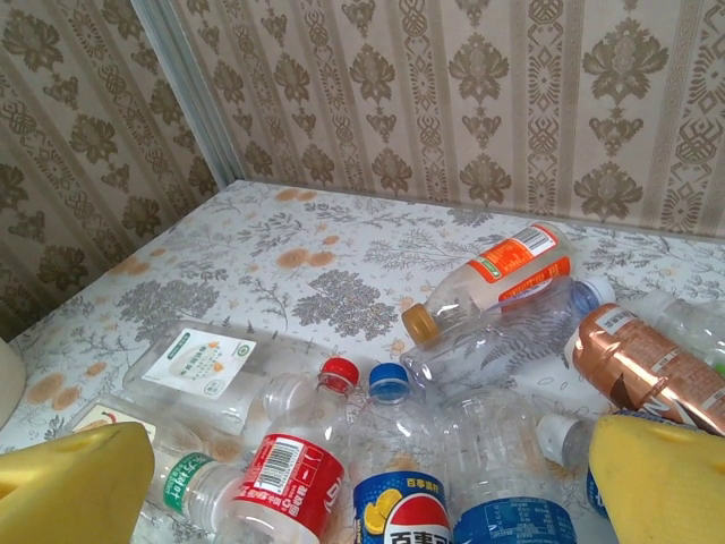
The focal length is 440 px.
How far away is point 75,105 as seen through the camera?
0.63 metres

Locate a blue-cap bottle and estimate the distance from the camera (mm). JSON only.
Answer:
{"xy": [391, 499], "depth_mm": 244}

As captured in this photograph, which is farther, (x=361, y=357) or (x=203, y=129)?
(x=203, y=129)

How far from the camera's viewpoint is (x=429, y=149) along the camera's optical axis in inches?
22.90

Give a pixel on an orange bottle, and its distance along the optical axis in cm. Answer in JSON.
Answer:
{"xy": [499, 278], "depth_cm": 37.2}

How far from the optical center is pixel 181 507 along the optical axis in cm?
29.4

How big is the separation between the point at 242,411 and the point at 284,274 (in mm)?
232

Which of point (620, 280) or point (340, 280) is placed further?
point (340, 280)

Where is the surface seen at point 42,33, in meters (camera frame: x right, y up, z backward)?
(-0.427, 0.315, -0.579)

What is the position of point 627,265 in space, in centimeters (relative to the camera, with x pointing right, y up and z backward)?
(25.2, 0.6, -42.4)

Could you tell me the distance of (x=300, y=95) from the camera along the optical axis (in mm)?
648

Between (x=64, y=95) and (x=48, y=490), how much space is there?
719 mm

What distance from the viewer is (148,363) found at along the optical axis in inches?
15.31

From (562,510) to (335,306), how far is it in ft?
0.96

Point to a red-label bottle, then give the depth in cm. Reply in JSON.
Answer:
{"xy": [289, 476], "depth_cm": 26.9}

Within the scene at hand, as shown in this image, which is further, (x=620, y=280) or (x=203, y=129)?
(x=203, y=129)

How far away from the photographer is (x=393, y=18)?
499 millimetres

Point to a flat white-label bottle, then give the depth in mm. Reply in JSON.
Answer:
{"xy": [203, 368], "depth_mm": 371}

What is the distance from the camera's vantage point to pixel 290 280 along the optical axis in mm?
528

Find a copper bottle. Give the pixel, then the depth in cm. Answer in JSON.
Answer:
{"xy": [634, 368], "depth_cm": 27.9}

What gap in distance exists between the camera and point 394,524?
0.23 metres

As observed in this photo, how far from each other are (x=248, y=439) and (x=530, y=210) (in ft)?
1.37
